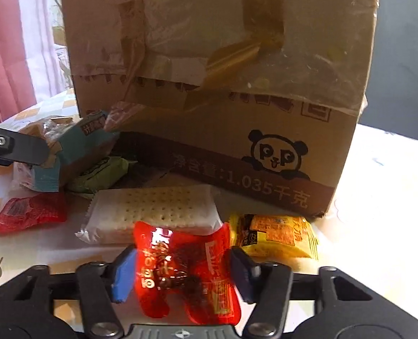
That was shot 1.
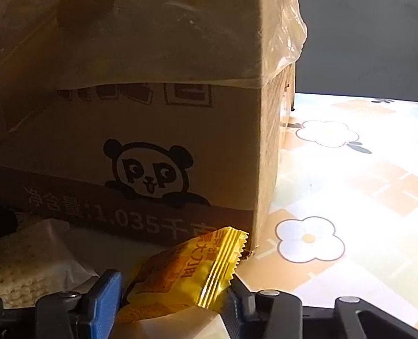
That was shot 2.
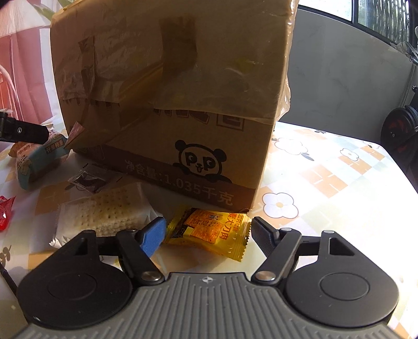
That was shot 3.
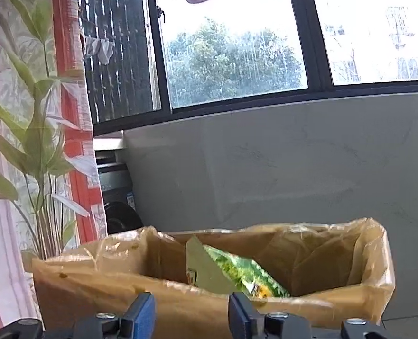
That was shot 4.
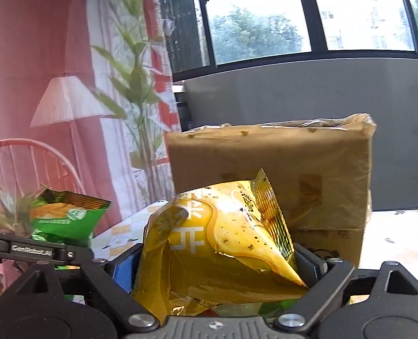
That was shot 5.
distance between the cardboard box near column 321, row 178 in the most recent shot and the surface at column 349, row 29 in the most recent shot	161.6 cm.
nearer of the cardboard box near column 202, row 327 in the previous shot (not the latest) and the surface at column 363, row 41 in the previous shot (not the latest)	The cardboard box near column 202, row 327 in the previous shot (not the latest).
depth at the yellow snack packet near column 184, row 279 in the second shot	12.5 cm.
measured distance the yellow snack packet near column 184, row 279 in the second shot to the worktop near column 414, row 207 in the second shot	17.5 cm.
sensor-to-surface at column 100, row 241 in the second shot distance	20.8 cm.
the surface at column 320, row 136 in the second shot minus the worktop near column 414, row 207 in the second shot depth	9.5 cm.
